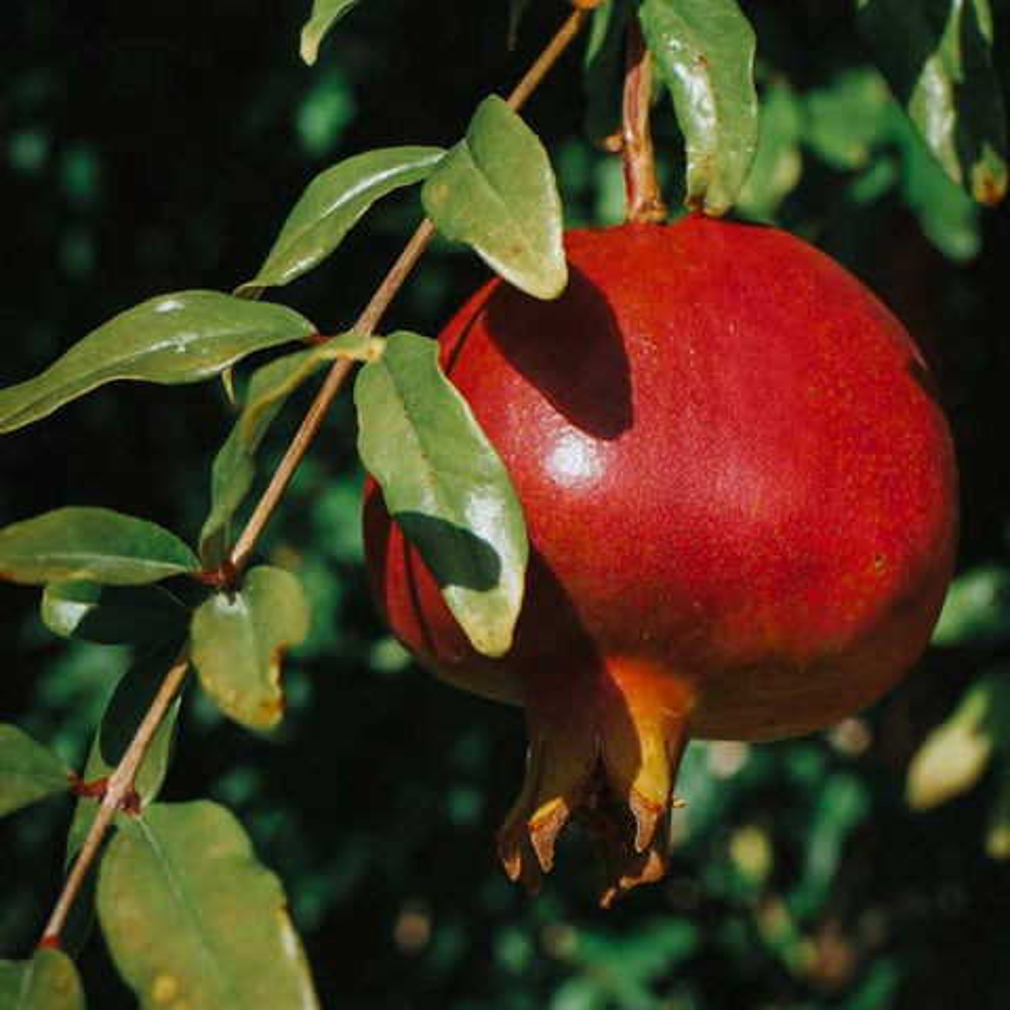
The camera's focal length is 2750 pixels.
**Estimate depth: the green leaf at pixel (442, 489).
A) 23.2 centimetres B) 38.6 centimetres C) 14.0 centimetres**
B

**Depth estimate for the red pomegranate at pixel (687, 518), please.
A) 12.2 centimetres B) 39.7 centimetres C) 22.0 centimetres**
B

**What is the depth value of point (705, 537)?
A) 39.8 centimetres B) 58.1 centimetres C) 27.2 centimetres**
A

